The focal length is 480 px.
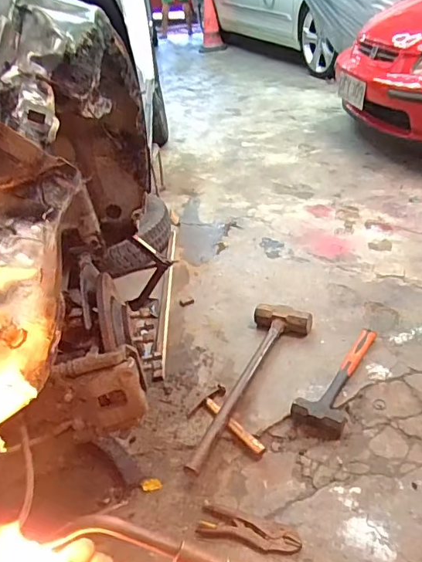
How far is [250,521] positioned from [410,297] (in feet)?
2.91

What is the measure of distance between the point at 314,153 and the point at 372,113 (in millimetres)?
359

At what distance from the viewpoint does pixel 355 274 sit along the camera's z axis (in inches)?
63.92

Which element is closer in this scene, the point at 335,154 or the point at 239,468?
the point at 239,468

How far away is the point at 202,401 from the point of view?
122.5 centimetres

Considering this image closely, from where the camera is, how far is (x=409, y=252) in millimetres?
1694

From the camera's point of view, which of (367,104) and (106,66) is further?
(367,104)

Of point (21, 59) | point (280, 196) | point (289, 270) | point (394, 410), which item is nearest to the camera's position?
point (21, 59)

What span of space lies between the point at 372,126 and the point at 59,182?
227.9cm

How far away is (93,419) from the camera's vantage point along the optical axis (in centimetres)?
81.6

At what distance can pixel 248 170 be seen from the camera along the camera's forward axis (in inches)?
95.30

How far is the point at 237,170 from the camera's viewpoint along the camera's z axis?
7.974 feet

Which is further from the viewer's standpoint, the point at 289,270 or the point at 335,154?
the point at 335,154

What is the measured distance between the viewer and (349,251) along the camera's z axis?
5.769 ft

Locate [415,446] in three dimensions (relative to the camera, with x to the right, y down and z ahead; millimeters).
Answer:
(454, 368, 1040)

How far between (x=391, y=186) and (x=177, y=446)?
5.336 ft

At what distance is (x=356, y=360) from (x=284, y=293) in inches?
15.31

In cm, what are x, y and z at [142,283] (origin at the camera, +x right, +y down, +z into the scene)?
(-21.9, 0.9, 156.2)

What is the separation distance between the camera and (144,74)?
241.0 centimetres

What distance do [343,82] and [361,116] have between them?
24.9cm

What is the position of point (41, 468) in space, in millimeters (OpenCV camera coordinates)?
(-382, 425, 1100)

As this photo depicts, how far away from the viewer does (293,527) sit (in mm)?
905

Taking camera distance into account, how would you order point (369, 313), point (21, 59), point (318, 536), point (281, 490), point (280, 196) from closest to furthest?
point (21, 59)
point (318, 536)
point (281, 490)
point (369, 313)
point (280, 196)
